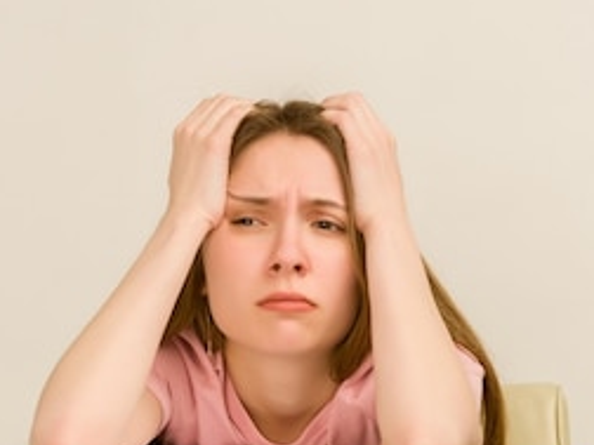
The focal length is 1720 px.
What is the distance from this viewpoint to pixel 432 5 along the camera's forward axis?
3444 mm

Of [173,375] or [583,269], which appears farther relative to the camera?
[583,269]

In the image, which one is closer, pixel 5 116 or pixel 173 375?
pixel 173 375

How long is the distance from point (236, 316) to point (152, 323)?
138mm

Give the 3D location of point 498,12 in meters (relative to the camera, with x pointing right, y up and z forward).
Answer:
(0.40, 0.42, 3.44)

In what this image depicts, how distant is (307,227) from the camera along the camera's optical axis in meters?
2.07

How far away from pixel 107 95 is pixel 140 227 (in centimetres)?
27

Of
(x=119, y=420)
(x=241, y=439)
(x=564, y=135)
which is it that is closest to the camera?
(x=119, y=420)

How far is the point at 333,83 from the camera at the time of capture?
3421 mm

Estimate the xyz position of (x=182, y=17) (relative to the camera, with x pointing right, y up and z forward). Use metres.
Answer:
(-0.22, 0.40, 3.43)

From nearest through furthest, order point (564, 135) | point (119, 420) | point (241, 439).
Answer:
1. point (119, 420)
2. point (241, 439)
3. point (564, 135)

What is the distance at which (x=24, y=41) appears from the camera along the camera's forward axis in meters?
3.44

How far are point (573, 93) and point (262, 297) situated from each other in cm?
155

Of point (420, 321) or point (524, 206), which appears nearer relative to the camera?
point (420, 321)

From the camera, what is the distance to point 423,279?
1.98m

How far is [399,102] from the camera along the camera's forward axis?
11.2 feet

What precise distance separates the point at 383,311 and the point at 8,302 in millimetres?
1632

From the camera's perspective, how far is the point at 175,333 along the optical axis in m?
2.32

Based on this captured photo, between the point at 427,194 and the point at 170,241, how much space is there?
1.51 meters

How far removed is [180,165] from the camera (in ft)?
6.67

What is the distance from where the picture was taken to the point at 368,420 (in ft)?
7.11

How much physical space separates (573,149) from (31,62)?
109 cm

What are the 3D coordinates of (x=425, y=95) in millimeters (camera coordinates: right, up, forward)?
(255, 252, 3428)
